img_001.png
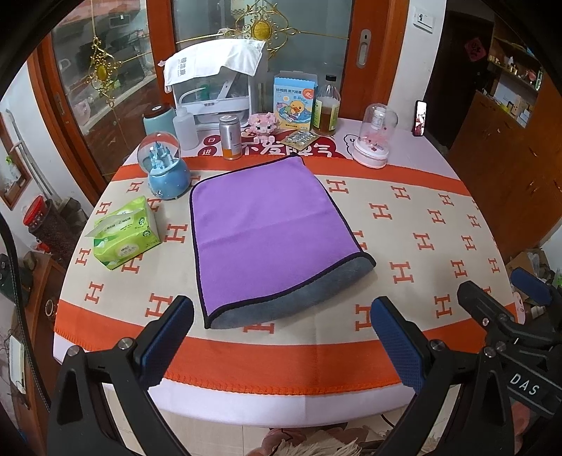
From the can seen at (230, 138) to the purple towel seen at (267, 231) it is 26.3 cm.
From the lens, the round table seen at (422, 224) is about 42.8 cm away.
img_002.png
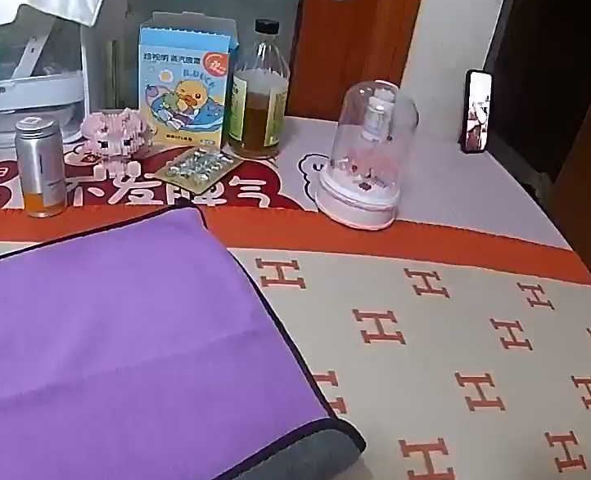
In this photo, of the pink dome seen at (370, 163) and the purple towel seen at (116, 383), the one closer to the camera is the purple towel.
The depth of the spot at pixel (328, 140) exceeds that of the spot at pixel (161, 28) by 20.3 cm.
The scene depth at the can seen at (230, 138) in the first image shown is 47.7 cm.
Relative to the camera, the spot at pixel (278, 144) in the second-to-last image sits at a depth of 57.8 cm.
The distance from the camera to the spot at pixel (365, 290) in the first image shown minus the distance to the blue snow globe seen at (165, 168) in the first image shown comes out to -5.4 cm.
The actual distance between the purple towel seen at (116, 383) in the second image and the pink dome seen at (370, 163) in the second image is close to 38.5 cm.
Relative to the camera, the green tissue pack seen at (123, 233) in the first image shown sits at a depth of 31.8 cm.
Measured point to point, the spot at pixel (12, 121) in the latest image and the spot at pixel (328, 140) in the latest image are 48.4 cm apart.
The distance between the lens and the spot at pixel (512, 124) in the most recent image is 321.0 cm.
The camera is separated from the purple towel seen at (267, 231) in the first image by 39.8 cm.
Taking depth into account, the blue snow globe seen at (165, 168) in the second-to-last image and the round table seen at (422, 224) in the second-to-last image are 58.6 cm apart.
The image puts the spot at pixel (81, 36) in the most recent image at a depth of 58.1 cm.
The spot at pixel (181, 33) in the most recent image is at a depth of 61.5 cm.
